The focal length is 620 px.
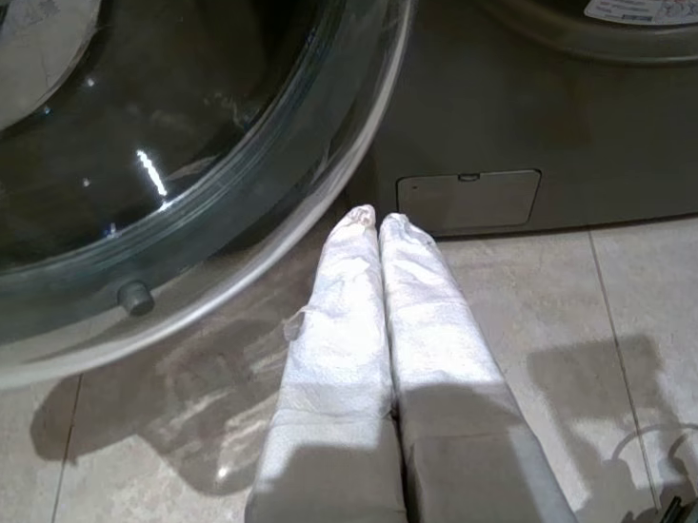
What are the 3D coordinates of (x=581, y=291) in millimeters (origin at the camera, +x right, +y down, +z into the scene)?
(288, 38, 785)

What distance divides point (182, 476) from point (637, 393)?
0.534 meters

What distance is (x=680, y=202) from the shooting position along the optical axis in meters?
0.783

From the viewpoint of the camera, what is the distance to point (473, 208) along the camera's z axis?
76.5 centimetres

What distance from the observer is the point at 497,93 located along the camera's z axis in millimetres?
604

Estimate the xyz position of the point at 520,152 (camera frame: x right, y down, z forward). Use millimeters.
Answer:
(183, -117, 677)

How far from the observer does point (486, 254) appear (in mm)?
826

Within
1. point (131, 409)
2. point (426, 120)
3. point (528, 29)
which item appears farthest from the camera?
point (131, 409)

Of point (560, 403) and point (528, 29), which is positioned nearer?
point (528, 29)

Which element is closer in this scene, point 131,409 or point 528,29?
point 528,29

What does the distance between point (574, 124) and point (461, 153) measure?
0.383ft

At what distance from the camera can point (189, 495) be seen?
27.46 inches

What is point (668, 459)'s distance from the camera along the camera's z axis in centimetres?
67.3

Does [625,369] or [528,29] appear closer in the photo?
[528,29]

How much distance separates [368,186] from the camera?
733mm

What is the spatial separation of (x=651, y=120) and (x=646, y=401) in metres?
0.310

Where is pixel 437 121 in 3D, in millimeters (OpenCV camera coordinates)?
(88, -142, 636)

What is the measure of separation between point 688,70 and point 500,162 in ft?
0.635

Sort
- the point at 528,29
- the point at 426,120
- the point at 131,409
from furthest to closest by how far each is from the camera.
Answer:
1. the point at 131,409
2. the point at 426,120
3. the point at 528,29

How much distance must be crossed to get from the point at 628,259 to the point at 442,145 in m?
0.314

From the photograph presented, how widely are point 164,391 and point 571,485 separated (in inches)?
19.32

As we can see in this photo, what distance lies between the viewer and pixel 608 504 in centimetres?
65.4

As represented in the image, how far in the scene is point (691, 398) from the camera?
70.4 centimetres
